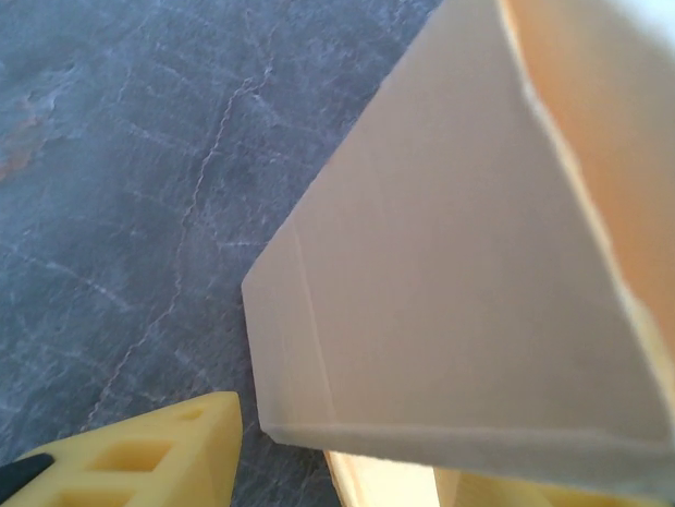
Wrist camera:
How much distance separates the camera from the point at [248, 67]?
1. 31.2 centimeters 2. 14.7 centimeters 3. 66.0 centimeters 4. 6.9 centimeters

2

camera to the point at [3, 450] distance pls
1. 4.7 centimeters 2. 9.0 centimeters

2

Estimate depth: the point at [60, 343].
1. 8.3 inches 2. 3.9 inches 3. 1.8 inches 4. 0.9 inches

2

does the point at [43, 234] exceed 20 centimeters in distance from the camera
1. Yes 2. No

2

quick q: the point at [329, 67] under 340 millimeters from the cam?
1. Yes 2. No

1

